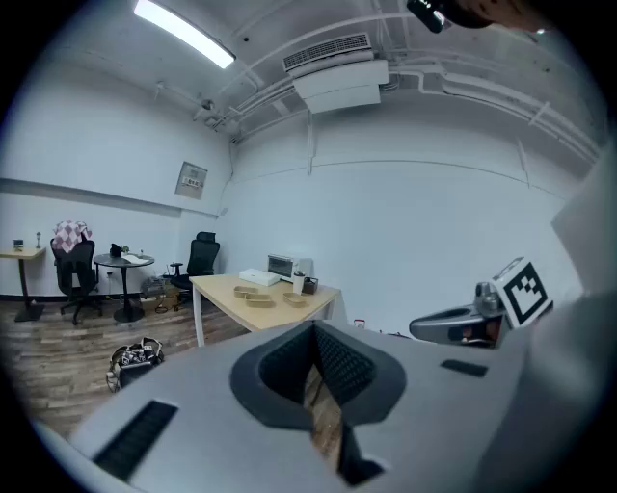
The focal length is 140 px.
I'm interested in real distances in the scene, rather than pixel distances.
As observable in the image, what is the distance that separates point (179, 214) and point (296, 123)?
2.385 meters

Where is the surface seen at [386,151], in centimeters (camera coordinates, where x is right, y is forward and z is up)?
(79.7, 127.8, 101.6)

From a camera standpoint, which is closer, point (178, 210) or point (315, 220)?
point (315, 220)

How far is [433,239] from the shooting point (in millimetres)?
1054

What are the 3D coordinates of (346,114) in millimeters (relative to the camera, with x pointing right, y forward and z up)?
(476, 1506, 1779)

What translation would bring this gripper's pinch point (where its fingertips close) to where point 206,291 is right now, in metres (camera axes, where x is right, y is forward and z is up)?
(-0.723, 0.744, -0.251)

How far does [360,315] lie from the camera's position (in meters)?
1.314

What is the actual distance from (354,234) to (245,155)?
2564mm

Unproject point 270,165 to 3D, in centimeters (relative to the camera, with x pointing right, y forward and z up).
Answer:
(-62.7, 204.0, 127.8)

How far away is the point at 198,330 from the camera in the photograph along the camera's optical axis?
1029 millimetres

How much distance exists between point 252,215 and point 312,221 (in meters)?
1.087

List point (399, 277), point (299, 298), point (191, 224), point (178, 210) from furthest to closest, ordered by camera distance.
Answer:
point (191, 224) > point (178, 210) > point (399, 277) > point (299, 298)

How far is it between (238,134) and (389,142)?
8.984ft

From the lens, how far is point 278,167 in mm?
1954

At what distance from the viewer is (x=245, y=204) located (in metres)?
2.244

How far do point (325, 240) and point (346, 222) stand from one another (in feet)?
0.947

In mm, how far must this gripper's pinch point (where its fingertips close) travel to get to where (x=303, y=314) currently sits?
778

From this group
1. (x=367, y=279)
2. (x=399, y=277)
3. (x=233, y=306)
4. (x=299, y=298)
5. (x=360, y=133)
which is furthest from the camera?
(x=360, y=133)

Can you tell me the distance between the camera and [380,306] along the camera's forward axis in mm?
1229

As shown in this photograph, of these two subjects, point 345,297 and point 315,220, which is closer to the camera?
point 345,297

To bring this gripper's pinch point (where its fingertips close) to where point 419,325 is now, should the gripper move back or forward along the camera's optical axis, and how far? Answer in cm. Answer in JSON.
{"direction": "forward", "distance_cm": 5.5}

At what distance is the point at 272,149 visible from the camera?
2.055 metres

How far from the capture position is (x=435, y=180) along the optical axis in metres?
1.049

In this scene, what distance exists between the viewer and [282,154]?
6.341ft

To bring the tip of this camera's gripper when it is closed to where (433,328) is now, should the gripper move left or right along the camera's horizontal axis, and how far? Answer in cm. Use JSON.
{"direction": "right", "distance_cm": 15.5}

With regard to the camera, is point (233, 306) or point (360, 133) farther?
point (360, 133)

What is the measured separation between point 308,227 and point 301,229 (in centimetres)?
9.2
